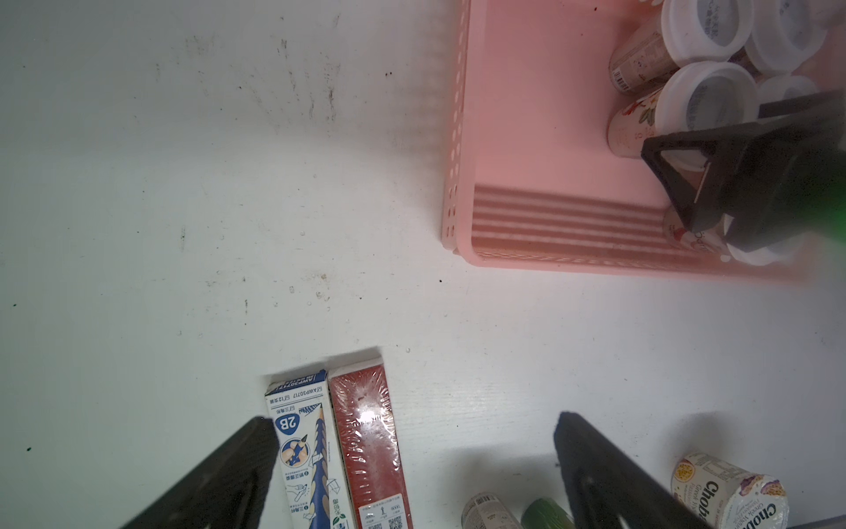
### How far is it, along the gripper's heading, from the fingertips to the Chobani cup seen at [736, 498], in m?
0.099 m

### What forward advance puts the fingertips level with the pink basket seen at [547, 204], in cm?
22.1 cm

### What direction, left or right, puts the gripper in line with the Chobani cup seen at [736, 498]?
right

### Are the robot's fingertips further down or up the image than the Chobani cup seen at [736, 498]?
up

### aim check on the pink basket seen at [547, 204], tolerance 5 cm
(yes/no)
no

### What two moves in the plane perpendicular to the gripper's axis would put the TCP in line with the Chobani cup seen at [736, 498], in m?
right by 0.314 m and down by 0.240 m

